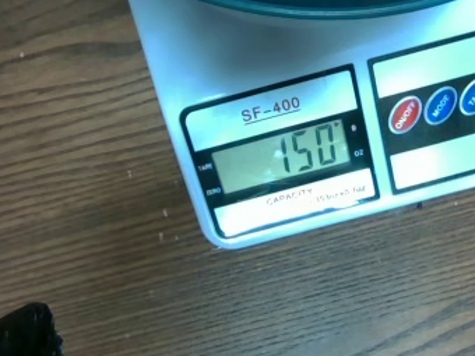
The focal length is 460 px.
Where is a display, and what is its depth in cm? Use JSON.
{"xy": [305, 150], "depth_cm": 17.9}
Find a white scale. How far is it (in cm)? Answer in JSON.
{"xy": [342, 119], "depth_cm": 17.6}
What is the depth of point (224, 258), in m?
0.20
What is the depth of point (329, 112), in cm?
17.5
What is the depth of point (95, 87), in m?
0.19
